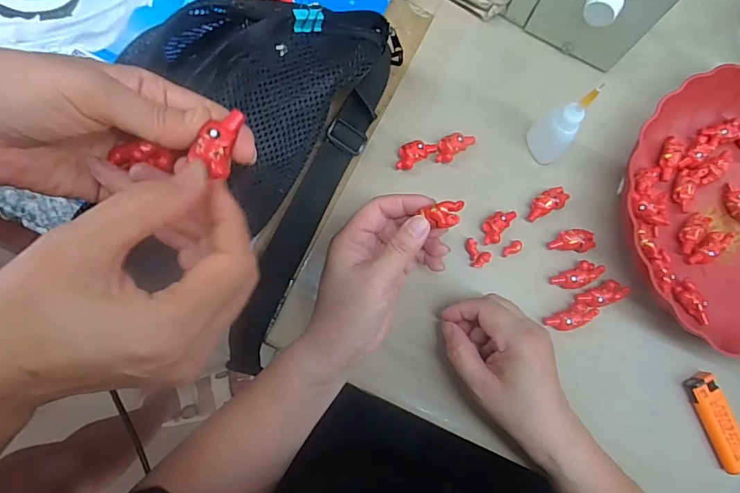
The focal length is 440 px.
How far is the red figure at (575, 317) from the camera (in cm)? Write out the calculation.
Opposite edges: (551, 328), (596, 307)
Actual size: about 4.0 cm
Size in pixels = sqrt((596 - 551)^2 + (328 - 307)^2) = 50 px
Depth = focal length * actual size / size in pixels = 440 * 4.0 / 50 = 35.2 cm
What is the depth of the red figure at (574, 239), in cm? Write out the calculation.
Opposite edges: (548, 242), (595, 247)
Actual size: about 3.9 cm
Size in pixels = sqrt((595 - 548)^2 + (247 - 242)^2) = 47 px
Depth = focal length * actual size / size in pixels = 440 * 3.9 / 47 = 36.5 cm
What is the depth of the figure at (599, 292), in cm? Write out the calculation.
Opposite edges: (574, 300), (630, 289)
Actual size: about 4.8 cm
Size in pixels = sqrt((630 - 574)^2 + (300 - 289)^2) = 57 px
Depth = focal length * actual size / size in pixels = 440 * 4.8 / 57 = 37.1 cm
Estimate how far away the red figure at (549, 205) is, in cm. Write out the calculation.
Opposite edges: (526, 216), (569, 195)
Actual size: about 4.0 cm
Size in pixels = sqrt((569 - 526)^2 + (216 - 195)^2) = 48 px
Depth = focal length * actual size / size in pixels = 440 * 4.0 / 48 = 36.7 cm
